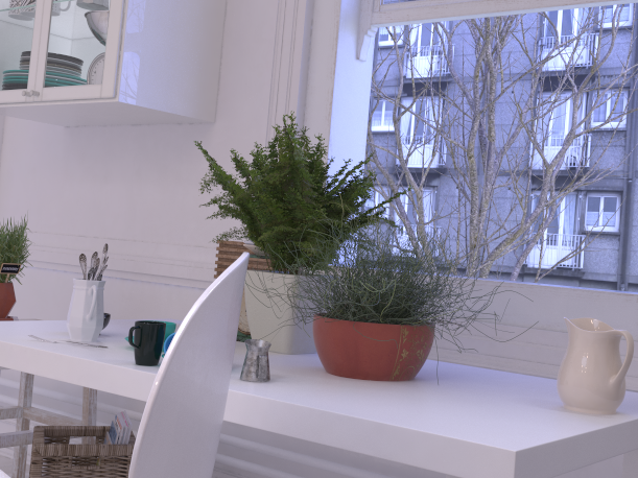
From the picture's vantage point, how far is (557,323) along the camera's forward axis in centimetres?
227

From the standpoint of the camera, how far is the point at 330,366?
1.75m

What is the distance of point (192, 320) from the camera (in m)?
0.97

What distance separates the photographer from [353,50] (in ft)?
9.33

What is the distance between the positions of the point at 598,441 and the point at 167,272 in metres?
1.99

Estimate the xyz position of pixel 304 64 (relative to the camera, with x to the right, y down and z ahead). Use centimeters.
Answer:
(-4, -54, 284)

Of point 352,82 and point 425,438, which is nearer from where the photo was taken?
point 425,438

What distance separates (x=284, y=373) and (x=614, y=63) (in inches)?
179

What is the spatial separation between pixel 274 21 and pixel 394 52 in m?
3.98

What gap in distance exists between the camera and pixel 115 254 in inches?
130

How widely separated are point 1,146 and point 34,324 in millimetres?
1760

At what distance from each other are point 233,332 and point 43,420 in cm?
226

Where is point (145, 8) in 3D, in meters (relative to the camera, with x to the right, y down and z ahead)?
(-0.52, -0.69, 2.81)

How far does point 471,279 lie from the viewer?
2.44 meters

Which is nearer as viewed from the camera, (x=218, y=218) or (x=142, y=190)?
(x=218, y=218)

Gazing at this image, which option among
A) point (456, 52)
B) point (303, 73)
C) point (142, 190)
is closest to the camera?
point (303, 73)

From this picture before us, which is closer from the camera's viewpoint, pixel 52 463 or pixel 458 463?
pixel 458 463

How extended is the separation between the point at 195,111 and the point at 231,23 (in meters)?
0.32

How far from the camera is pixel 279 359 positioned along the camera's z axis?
1.94 m

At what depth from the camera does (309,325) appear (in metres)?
2.06

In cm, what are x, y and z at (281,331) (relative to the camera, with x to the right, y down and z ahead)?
(-8, 20, 203)

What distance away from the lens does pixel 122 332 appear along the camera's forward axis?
225 centimetres

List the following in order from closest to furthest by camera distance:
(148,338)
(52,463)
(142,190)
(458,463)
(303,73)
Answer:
1. (458,463)
2. (148,338)
3. (52,463)
4. (303,73)
5. (142,190)
